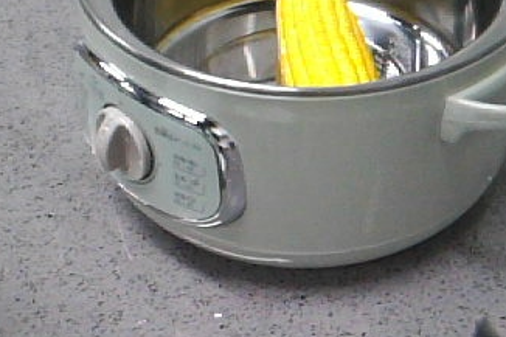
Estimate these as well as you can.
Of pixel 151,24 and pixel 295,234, pixel 151,24 is higher.
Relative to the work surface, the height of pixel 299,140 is eleven centimetres.
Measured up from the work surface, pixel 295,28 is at nine centimetres.
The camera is thirty-three centimetres above the work surface.
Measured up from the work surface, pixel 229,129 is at eleven centimetres.
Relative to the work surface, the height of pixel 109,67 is twelve centimetres.
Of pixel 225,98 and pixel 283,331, pixel 225,98 is higher.
